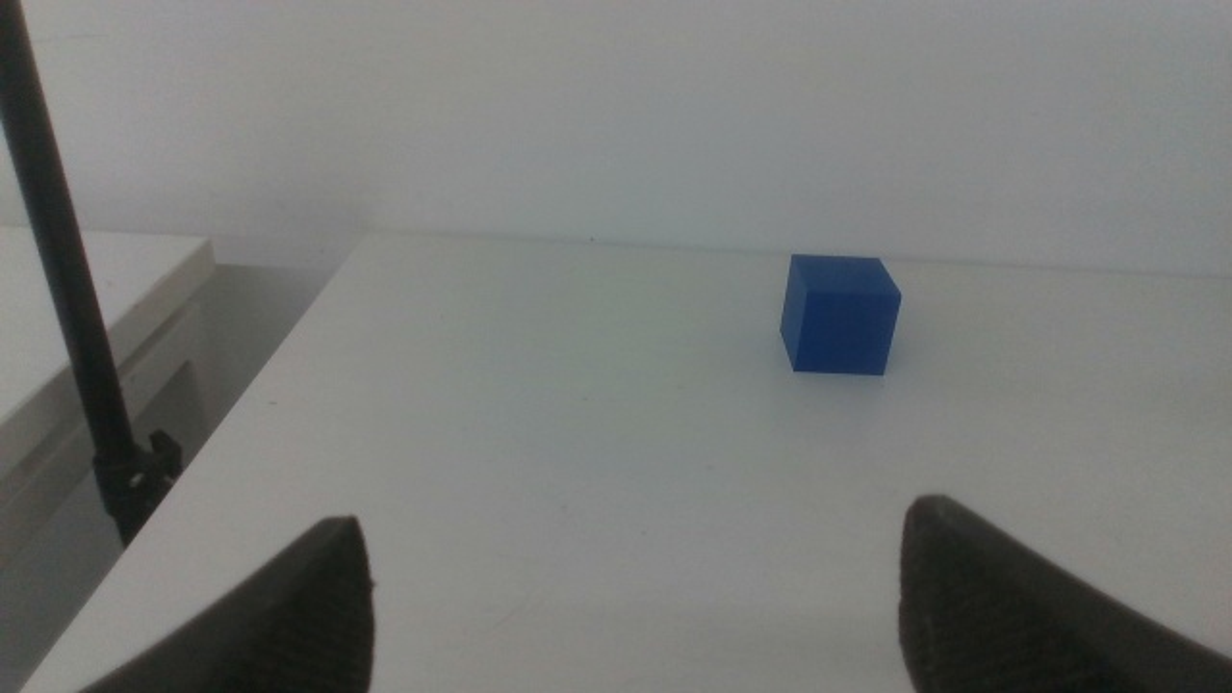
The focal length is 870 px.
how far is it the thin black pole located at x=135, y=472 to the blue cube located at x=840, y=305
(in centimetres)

39

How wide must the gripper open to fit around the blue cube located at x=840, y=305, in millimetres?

60

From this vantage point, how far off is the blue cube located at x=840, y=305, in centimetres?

47

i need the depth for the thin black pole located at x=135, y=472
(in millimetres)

481

